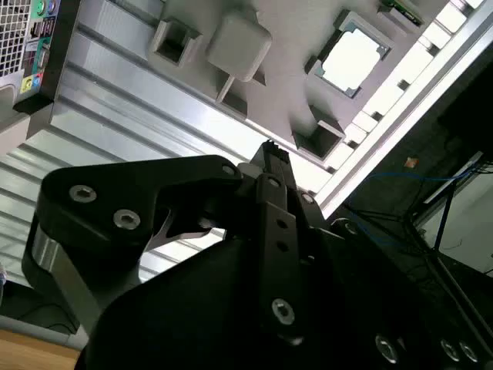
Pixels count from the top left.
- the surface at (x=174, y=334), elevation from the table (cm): 28.8
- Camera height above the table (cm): 32.1
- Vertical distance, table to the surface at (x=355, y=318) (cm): 27.9
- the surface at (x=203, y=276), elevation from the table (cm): 27.1
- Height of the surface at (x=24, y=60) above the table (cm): 5.5
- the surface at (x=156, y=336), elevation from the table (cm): 28.9
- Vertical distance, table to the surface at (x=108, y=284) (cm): 27.2
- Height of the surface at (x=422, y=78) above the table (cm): 0.0
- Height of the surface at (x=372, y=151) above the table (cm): 0.0
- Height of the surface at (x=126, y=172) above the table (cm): 24.2
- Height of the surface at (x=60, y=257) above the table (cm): 26.6
